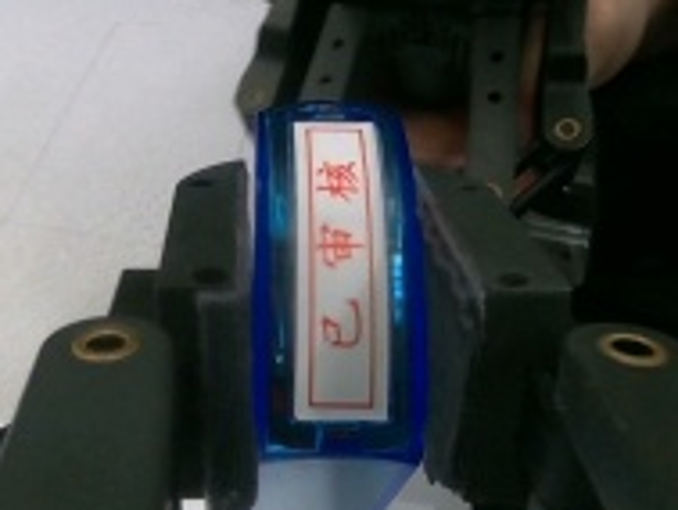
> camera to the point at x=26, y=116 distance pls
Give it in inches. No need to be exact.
15 inches.
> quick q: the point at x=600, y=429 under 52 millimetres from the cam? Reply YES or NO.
NO.
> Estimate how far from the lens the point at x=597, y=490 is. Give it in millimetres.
71 millimetres.
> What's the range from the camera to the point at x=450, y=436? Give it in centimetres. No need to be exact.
9 centimetres.
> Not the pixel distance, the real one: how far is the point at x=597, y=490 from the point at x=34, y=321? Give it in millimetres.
260 millimetres.
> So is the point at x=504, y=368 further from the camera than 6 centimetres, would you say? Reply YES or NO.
YES.
